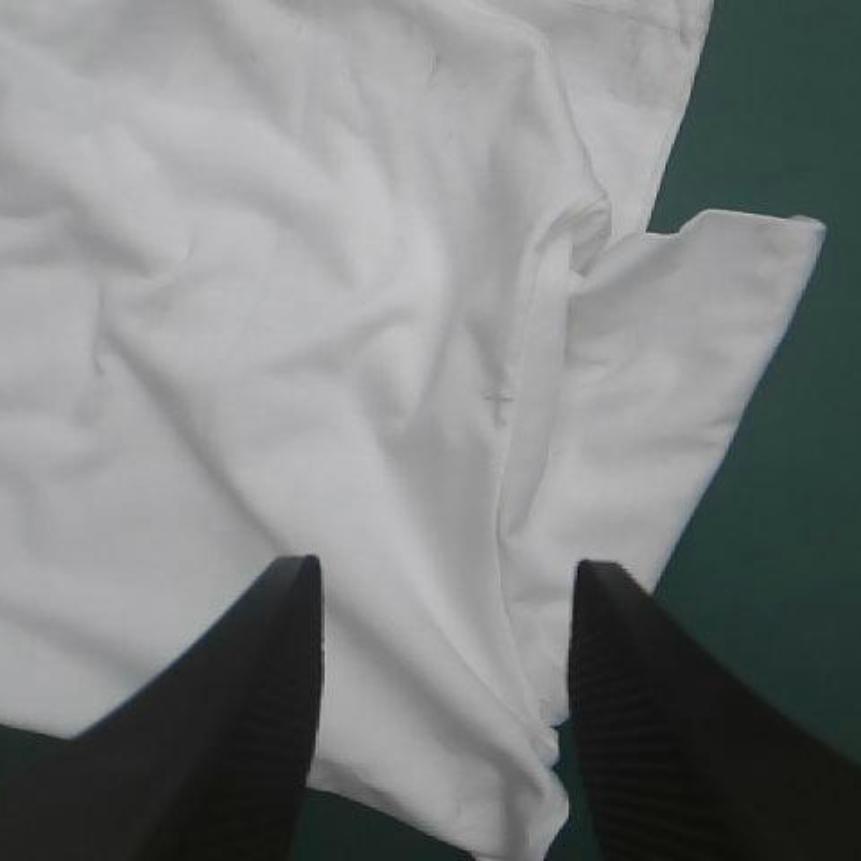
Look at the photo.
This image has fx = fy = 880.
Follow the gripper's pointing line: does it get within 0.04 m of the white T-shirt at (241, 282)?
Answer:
No
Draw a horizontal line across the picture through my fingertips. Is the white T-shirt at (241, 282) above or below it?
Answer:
Above
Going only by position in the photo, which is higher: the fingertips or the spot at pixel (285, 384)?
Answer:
The spot at pixel (285, 384)
